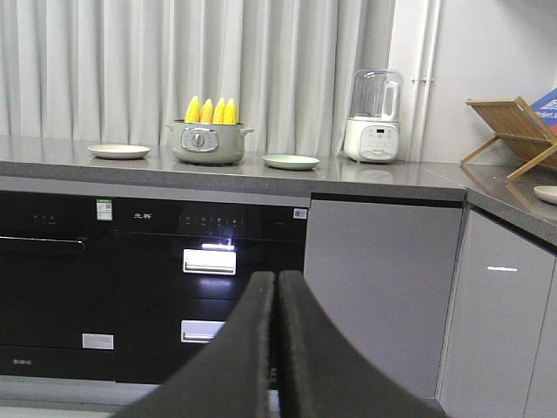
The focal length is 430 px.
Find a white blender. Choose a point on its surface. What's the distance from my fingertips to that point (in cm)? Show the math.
Where the fingertips would meet: at (279, 302), depth ≈ 12.0 cm
White blender: at (374, 117), depth ≈ 170.4 cm
Forward = object depth − fingertip depth = 170.4 − 12.0 = 158.4 cm
Right of the fingertips ≈ 37.8 cm
Down from the fingertips ≈ -33.5 cm
Straight-line distance = √(forward² + right² + down²) = √(158.4² + 37.8² + (-33.5)²) = 166.3 cm
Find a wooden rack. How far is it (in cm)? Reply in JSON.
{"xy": [513, 127], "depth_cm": 159.3}
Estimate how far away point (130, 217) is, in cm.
131.4
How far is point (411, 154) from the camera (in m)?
1.90
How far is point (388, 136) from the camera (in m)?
1.68
